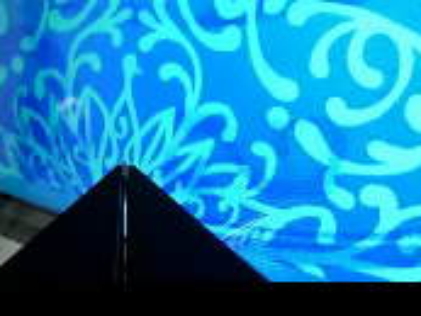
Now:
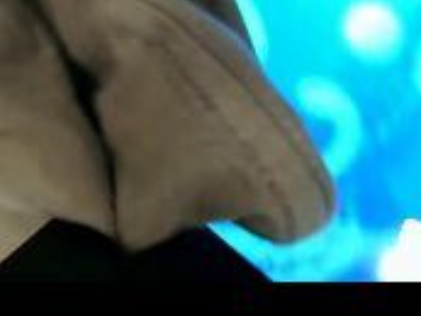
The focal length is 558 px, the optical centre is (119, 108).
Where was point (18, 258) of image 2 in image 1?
moved
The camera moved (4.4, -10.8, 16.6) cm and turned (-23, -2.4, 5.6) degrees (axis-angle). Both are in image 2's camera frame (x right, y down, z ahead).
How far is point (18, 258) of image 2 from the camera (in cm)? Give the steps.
Match in image 1: it moved, so can't triangulate
Estimated depth ≈ 12.9 cm
